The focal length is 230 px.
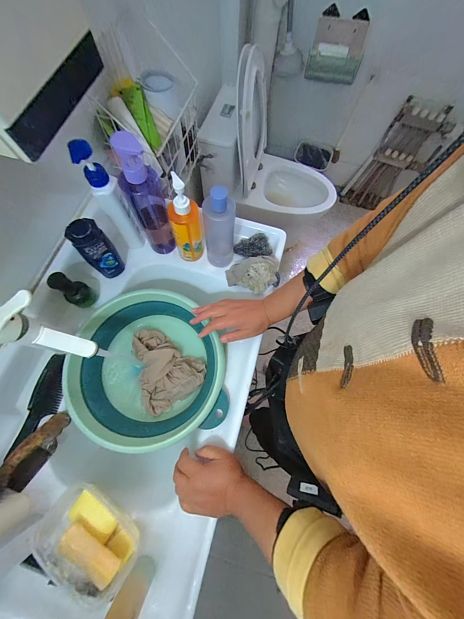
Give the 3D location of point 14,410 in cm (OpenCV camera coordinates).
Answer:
(-42.2, 19.6, 44.5)

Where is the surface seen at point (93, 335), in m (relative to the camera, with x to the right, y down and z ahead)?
(-0.304, 0.057, 0.503)

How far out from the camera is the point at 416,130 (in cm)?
120.2

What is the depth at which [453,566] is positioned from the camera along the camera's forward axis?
0.130m

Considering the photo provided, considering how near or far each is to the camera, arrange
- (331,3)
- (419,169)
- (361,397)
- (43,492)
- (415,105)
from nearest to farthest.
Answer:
1. (361,397)
2. (43,492)
3. (331,3)
4. (415,105)
5. (419,169)

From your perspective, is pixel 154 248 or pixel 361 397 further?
pixel 154 248

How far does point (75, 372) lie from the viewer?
0.476 metres

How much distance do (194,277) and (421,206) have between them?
463 millimetres

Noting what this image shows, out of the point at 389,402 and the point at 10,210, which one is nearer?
the point at 389,402

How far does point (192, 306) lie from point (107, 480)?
37.6cm

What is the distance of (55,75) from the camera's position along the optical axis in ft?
1.220

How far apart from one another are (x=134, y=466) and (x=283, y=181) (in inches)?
54.53

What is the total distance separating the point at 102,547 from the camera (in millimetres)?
363

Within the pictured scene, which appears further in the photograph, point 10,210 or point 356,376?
point 10,210

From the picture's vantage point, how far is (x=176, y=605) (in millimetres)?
367

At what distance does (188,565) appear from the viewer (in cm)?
38.8

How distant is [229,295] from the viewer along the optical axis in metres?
0.580

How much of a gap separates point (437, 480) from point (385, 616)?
0.417 feet

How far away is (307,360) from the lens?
1.102 ft

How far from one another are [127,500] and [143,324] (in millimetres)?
349

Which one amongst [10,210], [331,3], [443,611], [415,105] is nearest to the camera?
[443,611]

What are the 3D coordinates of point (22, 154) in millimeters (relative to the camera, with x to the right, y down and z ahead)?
(-399, -296, 438)

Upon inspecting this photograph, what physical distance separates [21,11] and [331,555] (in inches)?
29.82
